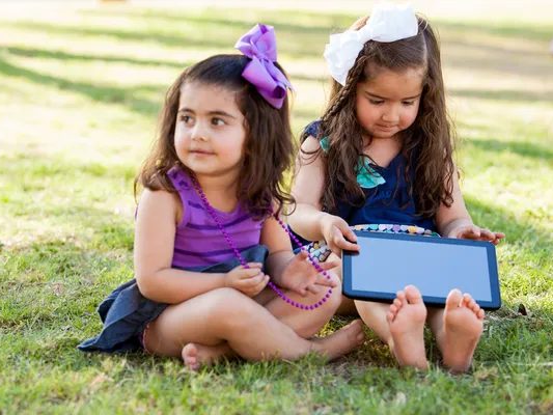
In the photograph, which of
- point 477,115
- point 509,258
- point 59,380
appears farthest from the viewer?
point 477,115

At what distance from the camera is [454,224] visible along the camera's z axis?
333 cm

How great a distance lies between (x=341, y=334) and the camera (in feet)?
9.30

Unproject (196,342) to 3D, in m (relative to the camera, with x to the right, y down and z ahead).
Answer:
(-0.26, 0.44, 2.67)

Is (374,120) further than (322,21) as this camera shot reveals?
No

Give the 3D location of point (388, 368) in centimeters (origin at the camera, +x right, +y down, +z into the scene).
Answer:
(36, 52, 266)

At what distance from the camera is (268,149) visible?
2784mm

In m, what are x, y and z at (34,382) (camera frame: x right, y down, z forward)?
(-0.73, 0.53, 2.47)

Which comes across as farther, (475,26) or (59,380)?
(475,26)

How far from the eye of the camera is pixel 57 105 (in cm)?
781

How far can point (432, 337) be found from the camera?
9.67 ft

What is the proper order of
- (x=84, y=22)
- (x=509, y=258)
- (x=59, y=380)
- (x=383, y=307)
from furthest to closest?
1. (x=84, y=22)
2. (x=509, y=258)
3. (x=383, y=307)
4. (x=59, y=380)

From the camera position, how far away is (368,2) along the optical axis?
72.9 ft

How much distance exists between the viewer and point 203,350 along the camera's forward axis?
8.69 ft

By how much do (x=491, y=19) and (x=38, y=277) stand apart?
1643 centimetres

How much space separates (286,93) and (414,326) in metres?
0.88

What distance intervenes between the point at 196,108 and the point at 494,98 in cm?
712

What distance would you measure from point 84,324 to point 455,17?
16770mm

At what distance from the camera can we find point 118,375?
2.56 m

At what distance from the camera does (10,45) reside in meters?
11.6

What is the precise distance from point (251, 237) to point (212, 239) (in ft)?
0.50

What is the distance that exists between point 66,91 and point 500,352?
21.7ft
